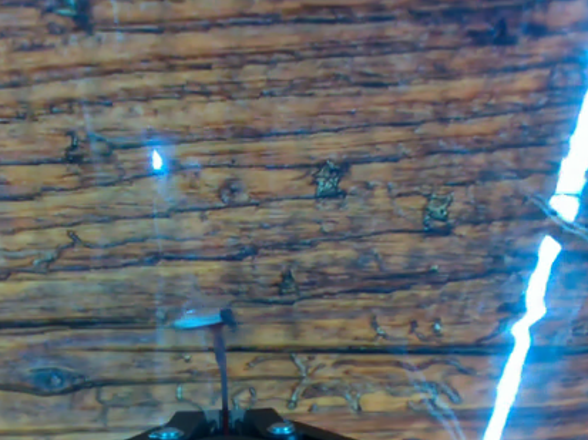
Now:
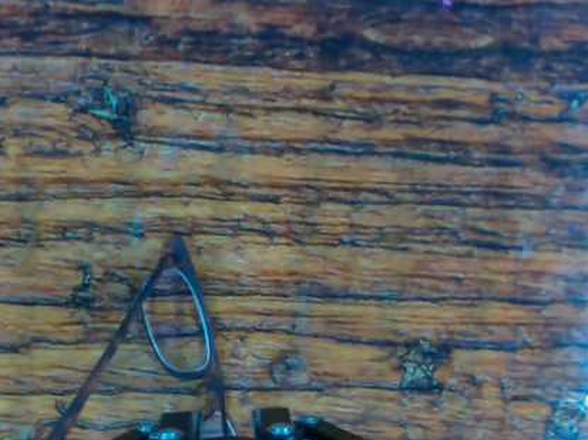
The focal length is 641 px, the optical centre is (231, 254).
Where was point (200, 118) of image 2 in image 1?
[141, 7]
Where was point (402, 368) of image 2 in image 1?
[315, 182]
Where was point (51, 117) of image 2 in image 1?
[26, 19]
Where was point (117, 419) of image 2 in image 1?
[113, 239]
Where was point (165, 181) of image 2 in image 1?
[122, 61]
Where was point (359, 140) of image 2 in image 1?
[267, 12]
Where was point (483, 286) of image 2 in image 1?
[370, 116]
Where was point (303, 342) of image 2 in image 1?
[242, 171]
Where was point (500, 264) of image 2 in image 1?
[382, 98]
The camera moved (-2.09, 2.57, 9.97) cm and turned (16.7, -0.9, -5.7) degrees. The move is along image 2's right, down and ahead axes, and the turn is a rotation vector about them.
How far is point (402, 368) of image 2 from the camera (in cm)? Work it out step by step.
In image 1: (315, 182)
Lens distortion: small
Corrected for the turn = (315, 182) rotated by (-16.7, 0.9, 5.7) degrees = (324, 380)
Disparity in x = 324 - 402 = -78 px
Pixels from centre = 324 - 231 = 93 px
Depth = (focal length * move right - pixels from centre * move ahead) / disparity = (641 * (-2.09) - 93 * 9.97) / (-78) = (-1339.69 - 927.21) / (-78) = -2266.9 / (-78) = 29.1 cm
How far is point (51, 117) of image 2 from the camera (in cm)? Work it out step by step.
In image 1: (26, 19)
Lens distortion: small
Corrected for the turn = (26, 19) rotated by (-16.7, 0.9, 5.7) degrees = (63, 199)
Disparity in y = 199 - 117 = 82 px
Pixels from centre = 199 - 254 = -55 px
Depth = (focal length * move down - pixels from centre * move ahead) / disparity = (641 * 2.57 - (-55) * 9.97) / 82 = (1647.37 - (-548.35)) / 82 = 2195.72 / 82 = 26.8 cm
